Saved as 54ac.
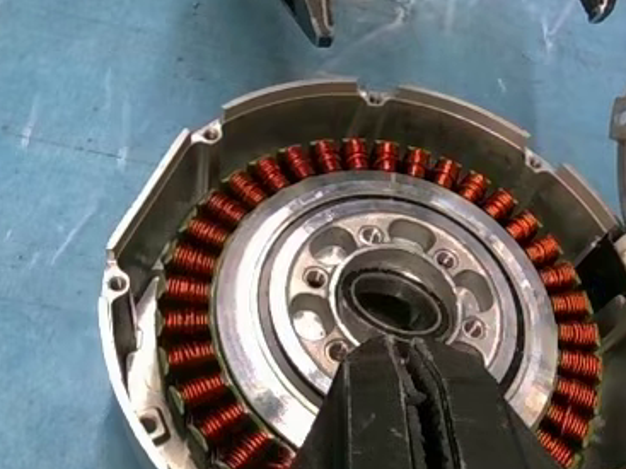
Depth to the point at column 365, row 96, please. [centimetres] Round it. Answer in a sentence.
I'd say 14 cm.
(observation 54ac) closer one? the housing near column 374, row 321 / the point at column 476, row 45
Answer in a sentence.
The housing near column 374, row 321 is the nearer one.
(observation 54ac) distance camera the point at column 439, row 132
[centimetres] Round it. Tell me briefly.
14 cm or so.
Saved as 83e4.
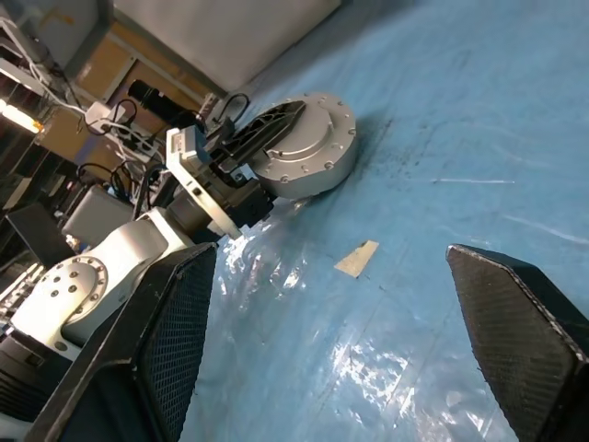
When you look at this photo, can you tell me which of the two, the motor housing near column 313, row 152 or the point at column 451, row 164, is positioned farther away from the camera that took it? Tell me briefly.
The motor housing near column 313, row 152, by depth.
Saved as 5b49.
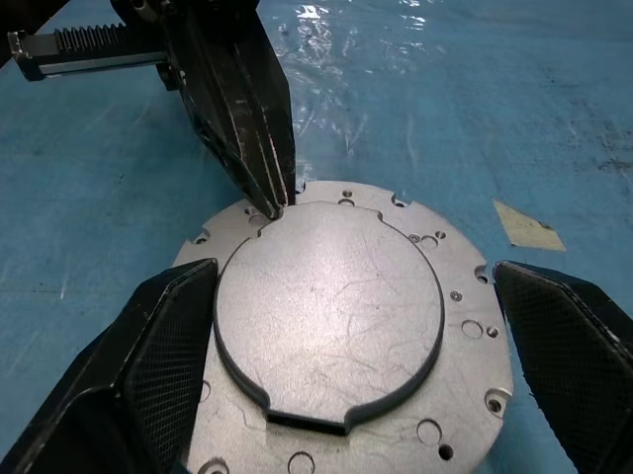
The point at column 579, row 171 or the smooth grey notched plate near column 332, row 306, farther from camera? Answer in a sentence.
That's the point at column 579, row 171.
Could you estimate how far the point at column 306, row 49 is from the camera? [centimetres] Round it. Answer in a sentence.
The camera is 25 cm from the point at column 306, row 49.
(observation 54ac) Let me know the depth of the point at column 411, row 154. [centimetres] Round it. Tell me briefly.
Close to 14 cm.
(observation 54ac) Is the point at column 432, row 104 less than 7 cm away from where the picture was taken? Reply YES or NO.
NO
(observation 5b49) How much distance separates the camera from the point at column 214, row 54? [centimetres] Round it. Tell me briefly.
Somewhere near 12 cm.
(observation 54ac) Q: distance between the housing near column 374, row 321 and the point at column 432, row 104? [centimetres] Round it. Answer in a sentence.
It comes to 5 cm.
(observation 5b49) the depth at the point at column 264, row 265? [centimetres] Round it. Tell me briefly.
10 cm, roughly.
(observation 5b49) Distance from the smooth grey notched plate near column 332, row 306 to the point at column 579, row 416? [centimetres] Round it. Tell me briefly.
roughly 5 cm
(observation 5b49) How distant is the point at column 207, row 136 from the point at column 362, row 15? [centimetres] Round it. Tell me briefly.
Approximately 22 cm.
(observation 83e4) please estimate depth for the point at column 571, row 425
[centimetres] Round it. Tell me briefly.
Roughly 6 cm.
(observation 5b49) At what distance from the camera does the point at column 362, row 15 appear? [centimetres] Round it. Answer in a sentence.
It's 28 cm away.
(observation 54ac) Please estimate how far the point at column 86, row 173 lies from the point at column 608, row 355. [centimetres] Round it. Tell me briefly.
roughly 12 cm
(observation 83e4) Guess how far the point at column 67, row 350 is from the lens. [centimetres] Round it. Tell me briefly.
21 cm or so.
